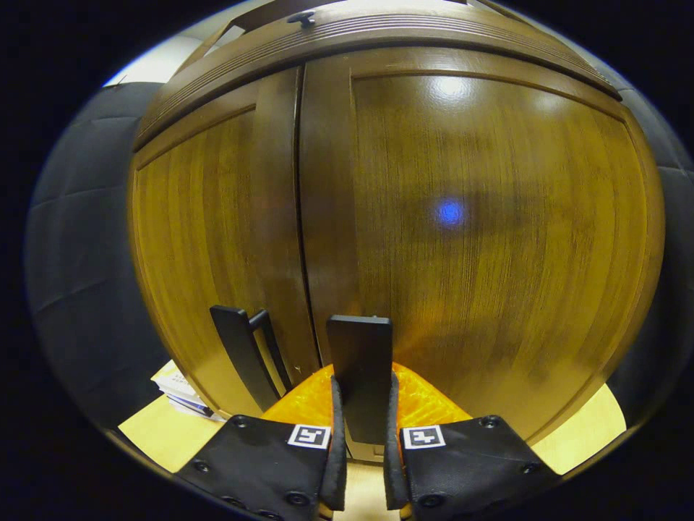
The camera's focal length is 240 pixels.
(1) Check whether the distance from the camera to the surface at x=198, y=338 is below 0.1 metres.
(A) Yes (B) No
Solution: B
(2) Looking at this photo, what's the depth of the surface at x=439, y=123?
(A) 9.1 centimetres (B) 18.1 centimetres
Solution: A
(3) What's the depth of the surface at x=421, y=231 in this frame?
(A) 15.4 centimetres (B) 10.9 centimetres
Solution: B
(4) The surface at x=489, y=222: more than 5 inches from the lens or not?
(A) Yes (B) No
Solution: B
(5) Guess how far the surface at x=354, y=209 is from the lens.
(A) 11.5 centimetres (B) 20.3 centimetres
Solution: A
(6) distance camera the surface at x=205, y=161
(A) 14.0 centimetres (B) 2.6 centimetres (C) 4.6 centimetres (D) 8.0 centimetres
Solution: A
